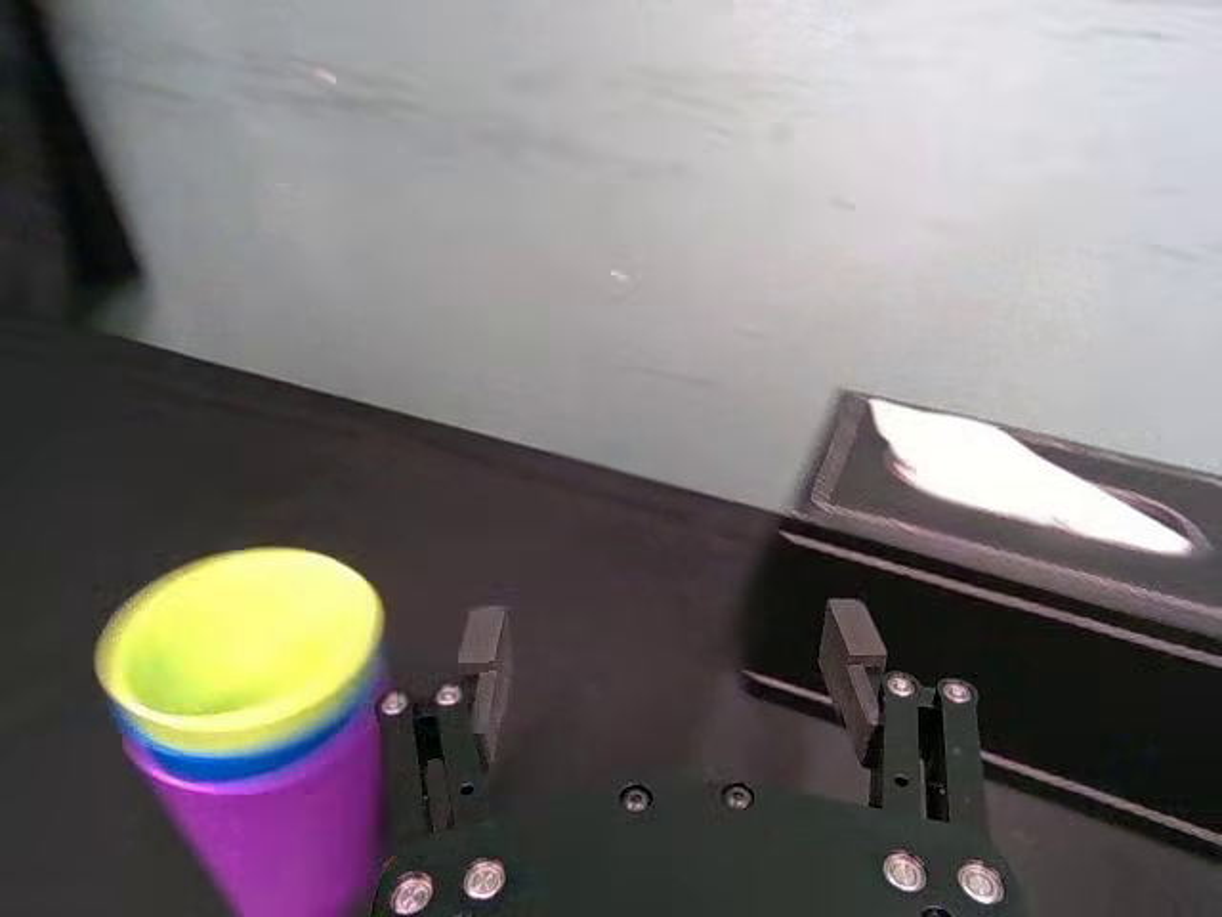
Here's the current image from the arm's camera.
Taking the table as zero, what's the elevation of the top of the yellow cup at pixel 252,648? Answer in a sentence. Its top is 0.11 metres up.
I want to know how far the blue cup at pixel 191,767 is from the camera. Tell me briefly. About 0.17 metres.
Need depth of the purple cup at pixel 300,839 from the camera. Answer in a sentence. That's 0.20 metres.
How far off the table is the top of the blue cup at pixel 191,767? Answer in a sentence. Its top is 0.09 metres up.
